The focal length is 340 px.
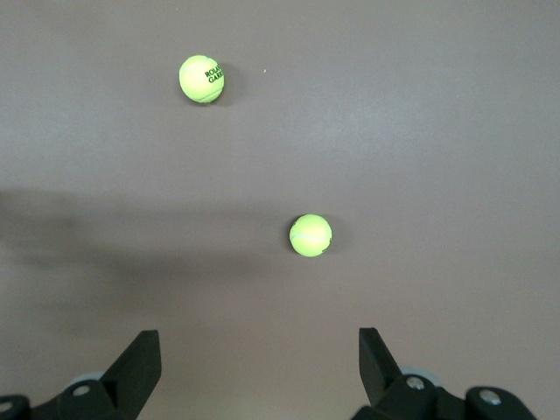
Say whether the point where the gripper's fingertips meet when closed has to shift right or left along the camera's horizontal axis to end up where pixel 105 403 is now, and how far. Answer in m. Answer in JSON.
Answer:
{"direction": "left", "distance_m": 0.041}

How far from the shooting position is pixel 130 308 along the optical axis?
2.036 ft

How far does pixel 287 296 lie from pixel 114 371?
1.653 feet

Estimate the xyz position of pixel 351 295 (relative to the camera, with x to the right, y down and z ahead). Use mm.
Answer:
(123, 149, 601)

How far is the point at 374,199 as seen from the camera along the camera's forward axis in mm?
574

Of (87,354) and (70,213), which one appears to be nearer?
(70,213)

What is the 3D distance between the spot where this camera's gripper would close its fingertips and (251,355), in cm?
50.8

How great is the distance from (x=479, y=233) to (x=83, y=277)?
0.71 meters

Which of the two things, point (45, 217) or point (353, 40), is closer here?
point (353, 40)

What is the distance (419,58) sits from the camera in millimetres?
537

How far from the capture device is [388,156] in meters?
0.56

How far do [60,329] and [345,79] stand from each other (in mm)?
684

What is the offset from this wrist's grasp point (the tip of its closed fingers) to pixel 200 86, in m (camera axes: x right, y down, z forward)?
(-0.110, -0.246, 0.339)

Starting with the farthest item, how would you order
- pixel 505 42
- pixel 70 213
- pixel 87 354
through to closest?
pixel 87 354, pixel 70 213, pixel 505 42

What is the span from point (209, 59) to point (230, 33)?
77 millimetres

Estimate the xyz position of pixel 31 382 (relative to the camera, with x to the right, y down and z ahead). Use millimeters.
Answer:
(-484, 332, 650)

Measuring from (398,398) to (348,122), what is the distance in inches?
19.93

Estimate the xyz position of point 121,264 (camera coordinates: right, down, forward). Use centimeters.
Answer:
(-29.1, 9.6, 60.8)

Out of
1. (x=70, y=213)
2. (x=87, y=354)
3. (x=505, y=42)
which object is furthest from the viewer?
(x=87, y=354)

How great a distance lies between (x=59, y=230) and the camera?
603 mm

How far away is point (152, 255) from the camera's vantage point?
604 mm

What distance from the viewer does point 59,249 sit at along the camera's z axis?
1.995ft

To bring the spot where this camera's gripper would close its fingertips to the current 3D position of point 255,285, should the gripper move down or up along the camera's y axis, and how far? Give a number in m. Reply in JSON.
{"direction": "down", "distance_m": 0.073}

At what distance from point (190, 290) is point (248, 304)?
0.11 m

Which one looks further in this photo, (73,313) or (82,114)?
(73,313)

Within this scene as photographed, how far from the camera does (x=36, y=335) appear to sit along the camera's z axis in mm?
635

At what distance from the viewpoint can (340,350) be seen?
0.62 metres
